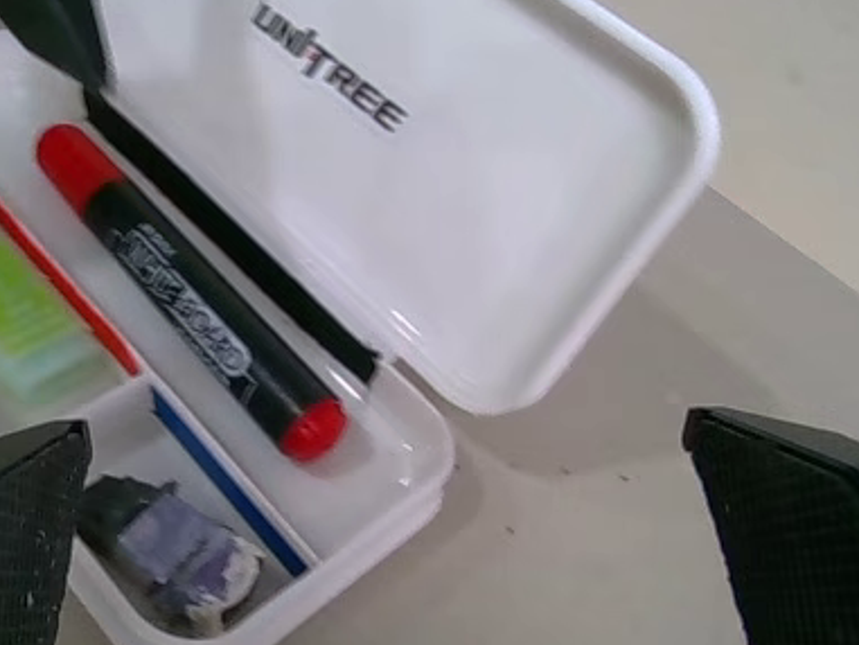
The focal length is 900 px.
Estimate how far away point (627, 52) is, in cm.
17.4
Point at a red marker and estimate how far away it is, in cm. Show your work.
Location: (255, 366)
Opposite edges: (164, 313), (212, 269)
Span in pixels = √((212 - 164)² + (313 - 269)²) = 65 px
Physical span ≈ 1.6 cm
Depth = focal length · physical span / span in pixels = 900 · 1.6 / 65 = 22.2 cm
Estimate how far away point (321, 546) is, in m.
0.20
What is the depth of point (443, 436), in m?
0.20
